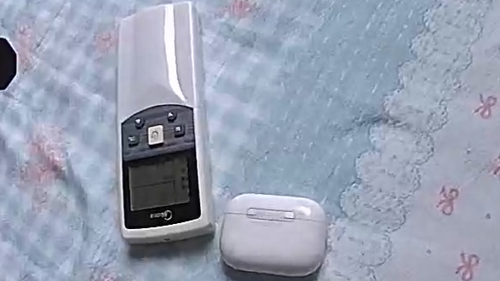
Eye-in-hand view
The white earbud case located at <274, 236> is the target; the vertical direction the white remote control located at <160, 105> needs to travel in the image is down.
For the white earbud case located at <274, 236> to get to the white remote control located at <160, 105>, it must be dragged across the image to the left.
